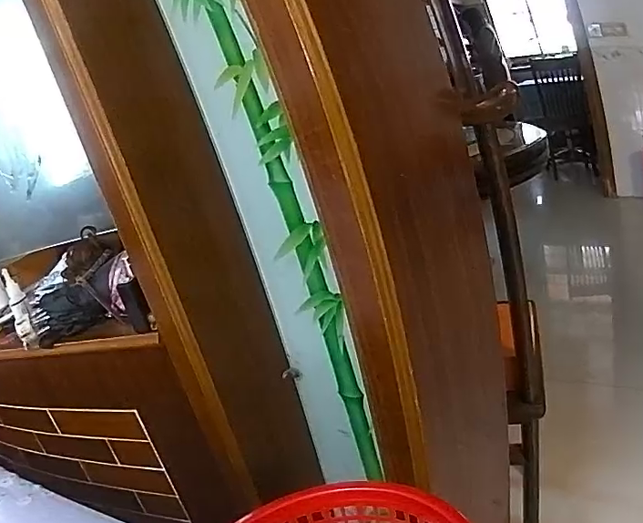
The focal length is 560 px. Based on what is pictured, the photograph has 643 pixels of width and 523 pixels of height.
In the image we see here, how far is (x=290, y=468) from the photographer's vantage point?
2.433ft

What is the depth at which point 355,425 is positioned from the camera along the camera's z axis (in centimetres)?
72.9

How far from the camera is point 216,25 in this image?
1.894 feet

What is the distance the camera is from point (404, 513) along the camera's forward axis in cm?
36.1

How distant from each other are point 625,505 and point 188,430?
1.184 m

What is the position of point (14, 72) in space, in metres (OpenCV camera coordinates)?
(-0.462, -0.334, 0.771)

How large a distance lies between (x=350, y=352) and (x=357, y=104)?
1.155ft

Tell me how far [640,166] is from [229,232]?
3.588 meters

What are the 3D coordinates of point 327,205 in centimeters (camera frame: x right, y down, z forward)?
(0.5, -4.4, 43.8)

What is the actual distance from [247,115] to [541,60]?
440.2cm

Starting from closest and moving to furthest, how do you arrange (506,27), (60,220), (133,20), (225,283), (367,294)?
(367,294) → (133,20) → (225,283) → (60,220) → (506,27)

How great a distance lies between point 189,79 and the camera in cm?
62.6

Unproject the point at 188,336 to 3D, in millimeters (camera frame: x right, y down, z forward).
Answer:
(-147, 83, 606)

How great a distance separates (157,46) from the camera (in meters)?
0.594

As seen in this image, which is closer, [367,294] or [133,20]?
[367,294]

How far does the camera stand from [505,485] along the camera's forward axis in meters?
0.783

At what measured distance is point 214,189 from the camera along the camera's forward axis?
25.68 inches

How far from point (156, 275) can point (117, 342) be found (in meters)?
0.136

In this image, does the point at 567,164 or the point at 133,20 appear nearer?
the point at 133,20

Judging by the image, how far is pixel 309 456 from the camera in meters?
0.778

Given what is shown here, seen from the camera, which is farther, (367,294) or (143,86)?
(143,86)

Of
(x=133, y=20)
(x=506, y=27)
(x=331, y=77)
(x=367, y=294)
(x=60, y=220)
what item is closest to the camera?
(x=331, y=77)

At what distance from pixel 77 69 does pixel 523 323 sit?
28.57 inches
